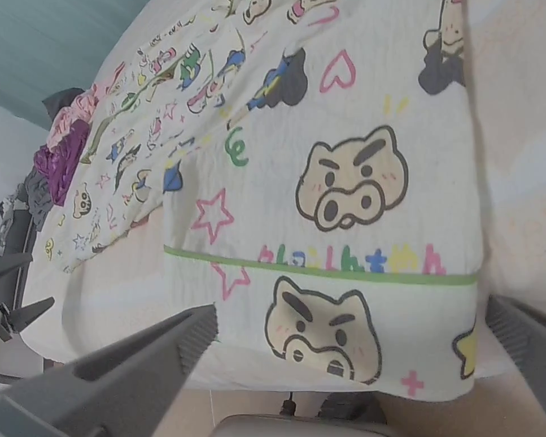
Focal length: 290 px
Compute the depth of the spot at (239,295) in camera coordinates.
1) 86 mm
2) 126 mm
2
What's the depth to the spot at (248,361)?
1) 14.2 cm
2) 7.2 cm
1
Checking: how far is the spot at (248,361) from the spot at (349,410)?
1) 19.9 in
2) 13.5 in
2
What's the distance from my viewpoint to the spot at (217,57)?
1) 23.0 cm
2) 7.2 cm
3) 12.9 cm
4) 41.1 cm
1
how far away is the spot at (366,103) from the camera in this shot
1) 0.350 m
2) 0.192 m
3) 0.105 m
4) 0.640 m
3
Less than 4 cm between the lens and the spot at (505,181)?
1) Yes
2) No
2
